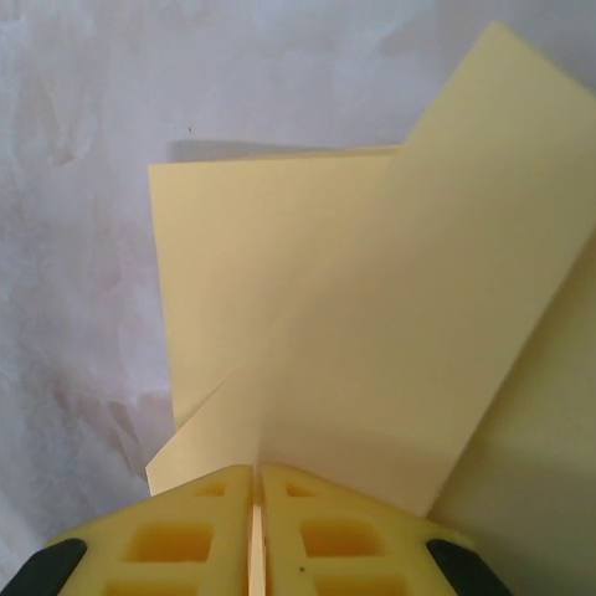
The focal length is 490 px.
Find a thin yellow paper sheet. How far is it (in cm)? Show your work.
Location: (368, 390)
Opposite edges: (303, 468), (592, 97)
Apparent span = sqrt((592 - 303)^2 + (468 - 97)^2) = 470 px
True span ≈ 6.6 cm
Depth = focal length * true span / apparent span = 490 * 6.6 / 470 = 6.9 cm
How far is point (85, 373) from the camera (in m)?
0.139
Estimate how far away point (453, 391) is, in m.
0.064
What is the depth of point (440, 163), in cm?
6.1
